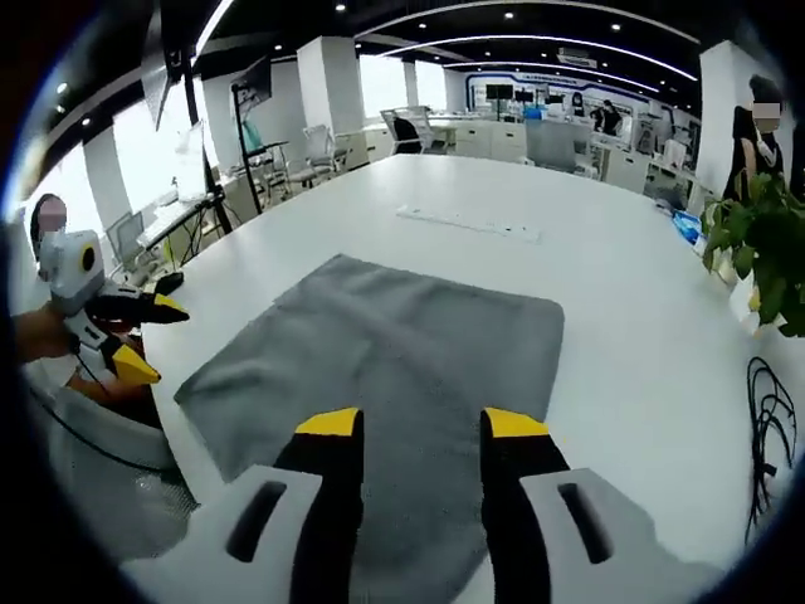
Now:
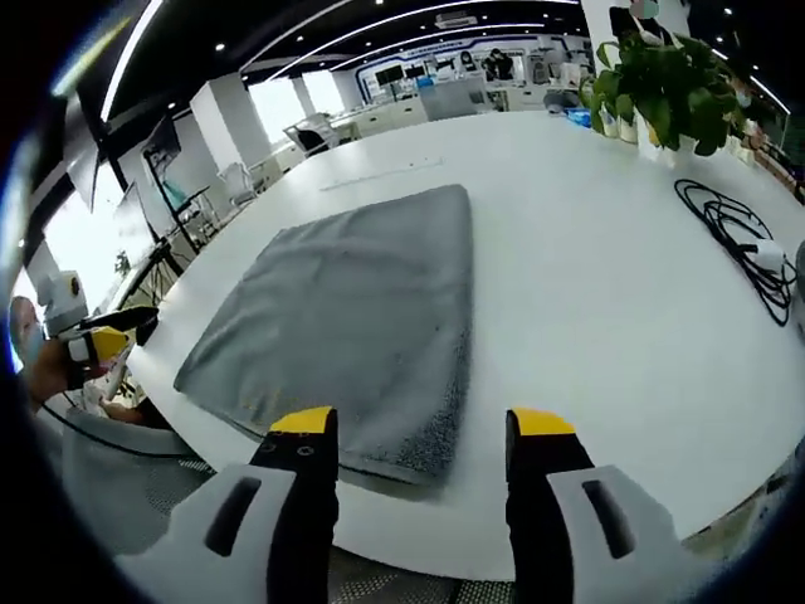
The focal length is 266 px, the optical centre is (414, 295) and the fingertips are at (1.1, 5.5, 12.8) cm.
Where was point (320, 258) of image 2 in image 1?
[371, 341]
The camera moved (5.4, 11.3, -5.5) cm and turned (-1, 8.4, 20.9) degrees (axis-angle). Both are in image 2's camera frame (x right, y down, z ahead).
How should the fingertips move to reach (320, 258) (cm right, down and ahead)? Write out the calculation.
Same point in image 1: (371, 341)
Lens distortion: small
Without the rotation = (371, 341) rotated by (1, -8.4, -20.9) degrees = (350, 357)
Shift in y = 357 - 258 = 99 px
Pixels from centre = 357 - 295 = 62 px
Depth = (focal length * move down - pixels from centre * move ahead) / shift = (266 * 11.3 - 62 * (-5.5)) / 99 = (3005.8 - (-341)) / 99 = 3346.8 / 99 = 33.8 cm
Right of the camera ≈ -12.7 cm
Down from the camera ≈ -4.9 cm
Offset = (right, down, depth) - fingertips = (-12.7, -4.9, 33.8) - (1.1, 5.5, 12.8) = (-13.8, -10.4, 21.0) cm
Between the fingers? no
